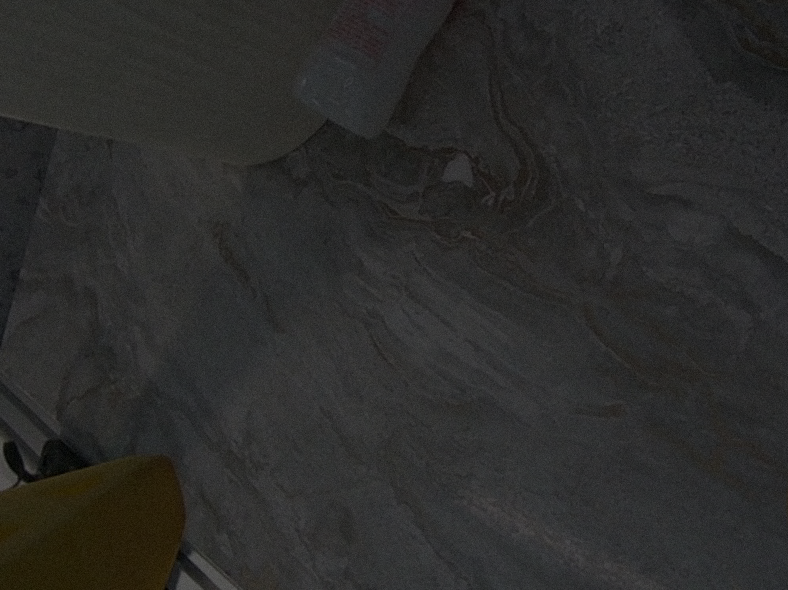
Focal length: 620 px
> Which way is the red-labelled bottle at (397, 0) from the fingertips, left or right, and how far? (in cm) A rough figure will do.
Probably 5cm to the left.
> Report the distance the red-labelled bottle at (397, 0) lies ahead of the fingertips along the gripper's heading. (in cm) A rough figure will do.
29cm or so.
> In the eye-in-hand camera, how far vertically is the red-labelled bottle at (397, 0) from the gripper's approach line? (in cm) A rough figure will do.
About 5cm up.
